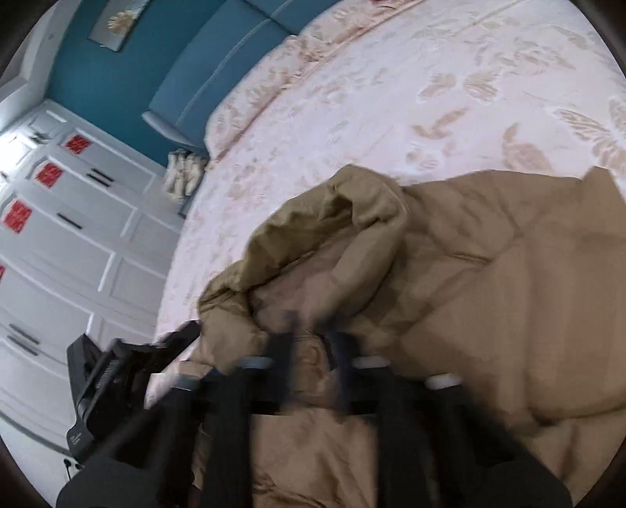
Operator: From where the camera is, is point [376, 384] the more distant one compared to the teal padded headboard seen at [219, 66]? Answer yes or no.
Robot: no
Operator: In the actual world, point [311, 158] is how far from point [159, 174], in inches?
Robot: Measured point to point, point [311, 158] and point [159, 174] are 71.6 inches apart.
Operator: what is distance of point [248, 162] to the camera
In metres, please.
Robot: The camera is separated from point [248, 162] by 0.605 metres.
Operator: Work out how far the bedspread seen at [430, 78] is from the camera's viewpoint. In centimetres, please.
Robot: The distance from the camera to the bedspread seen at [430, 78] is 23.2 centimetres.
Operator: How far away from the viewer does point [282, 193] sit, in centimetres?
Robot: From where the picture was taken, point [282, 193] is about 36.5 centimetres away.
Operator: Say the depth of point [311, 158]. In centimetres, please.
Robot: The distance from the camera to point [311, 158] is 35.0 centimetres.
